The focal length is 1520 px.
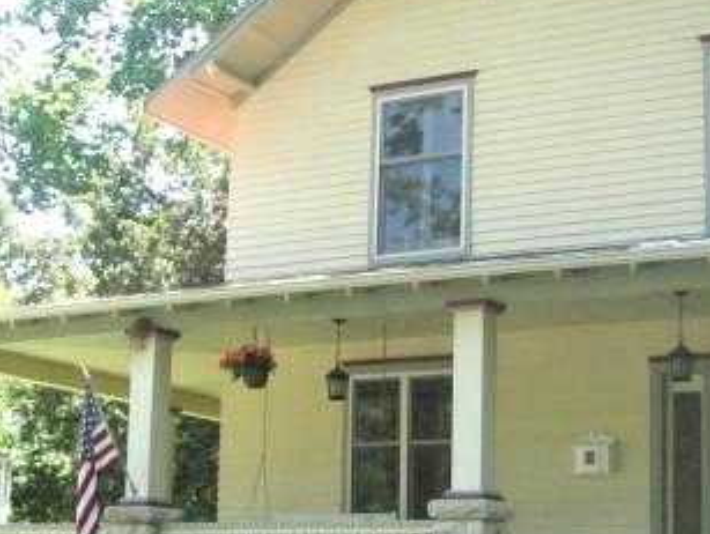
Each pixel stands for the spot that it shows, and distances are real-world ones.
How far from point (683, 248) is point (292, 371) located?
5.56m

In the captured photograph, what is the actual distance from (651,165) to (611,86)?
861 millimetres

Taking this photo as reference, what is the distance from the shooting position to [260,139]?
15673 millimetres

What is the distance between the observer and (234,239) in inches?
612

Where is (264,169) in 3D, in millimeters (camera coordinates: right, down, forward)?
(-909, -981, 15561)

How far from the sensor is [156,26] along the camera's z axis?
34.6 meters

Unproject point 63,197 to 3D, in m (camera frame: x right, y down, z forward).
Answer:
(-6.17, -1.46, 32.82)

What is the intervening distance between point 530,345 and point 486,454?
8.76ft

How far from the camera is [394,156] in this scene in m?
14.8

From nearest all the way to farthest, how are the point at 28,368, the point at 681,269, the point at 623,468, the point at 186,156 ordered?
the point at 681,269 < the point at 623,468 < the point at 28,368 < the point at 186,156

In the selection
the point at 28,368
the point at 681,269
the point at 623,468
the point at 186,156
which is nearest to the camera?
the point at 681,269

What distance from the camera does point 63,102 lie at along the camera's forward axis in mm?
34664

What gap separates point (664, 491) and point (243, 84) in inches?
239

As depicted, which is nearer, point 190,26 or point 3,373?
point 3,373

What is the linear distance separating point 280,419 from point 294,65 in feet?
11.8

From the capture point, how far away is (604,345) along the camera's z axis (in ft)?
44.6

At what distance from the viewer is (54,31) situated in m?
36.8

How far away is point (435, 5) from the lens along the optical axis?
48.9ft

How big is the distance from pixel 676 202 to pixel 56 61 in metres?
25.0

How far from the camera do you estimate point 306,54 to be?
15.6 meters

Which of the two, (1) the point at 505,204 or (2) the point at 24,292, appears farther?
(2) the point at 24,292

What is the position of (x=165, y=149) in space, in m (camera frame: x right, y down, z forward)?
(-3.81, -2.37, 31.08)

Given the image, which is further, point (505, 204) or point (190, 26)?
point (190, 26)
